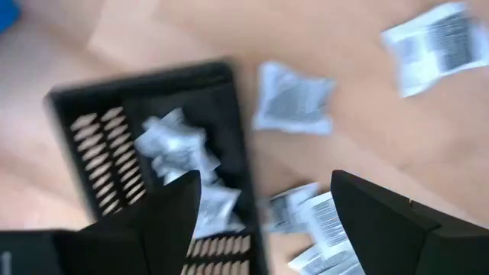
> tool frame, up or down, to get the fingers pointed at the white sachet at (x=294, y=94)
Up
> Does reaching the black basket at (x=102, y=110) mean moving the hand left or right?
Left
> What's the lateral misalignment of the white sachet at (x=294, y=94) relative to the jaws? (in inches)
0.9 in right
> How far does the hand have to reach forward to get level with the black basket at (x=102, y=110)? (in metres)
0.070 m
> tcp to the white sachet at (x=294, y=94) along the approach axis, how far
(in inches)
3.1 in
